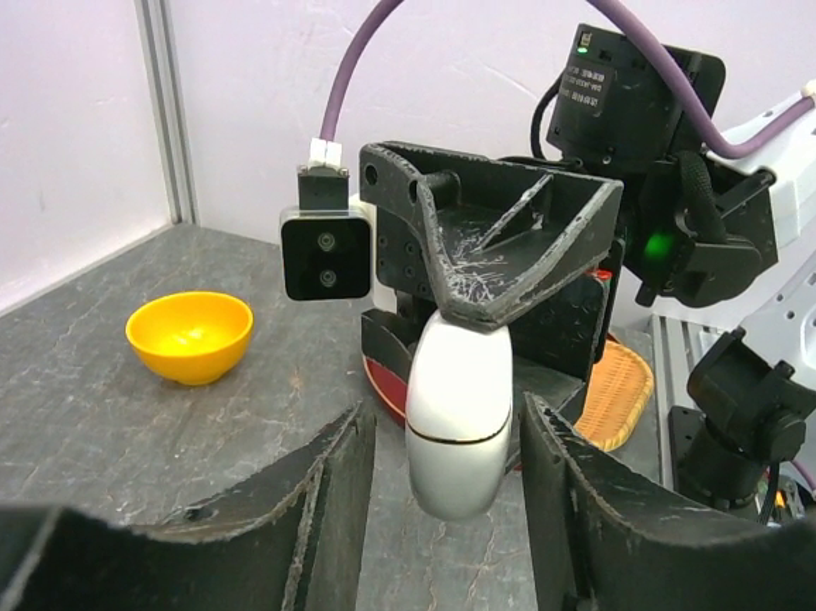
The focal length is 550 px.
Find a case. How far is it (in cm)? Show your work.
Pixel: (458, 409)
Opposite edges: (453, 520), (463, 327)
Apparent span = √((463 − 453)² + (520 − 327)²) = 193 px
Actual span ≈ 4.2 cm
Depth = focal length × actual span / apparent span = 550 × 4.2 / 193 = 12.0 cm
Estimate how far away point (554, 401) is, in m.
0.190
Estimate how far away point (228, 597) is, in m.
0.053
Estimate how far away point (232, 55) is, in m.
0.725
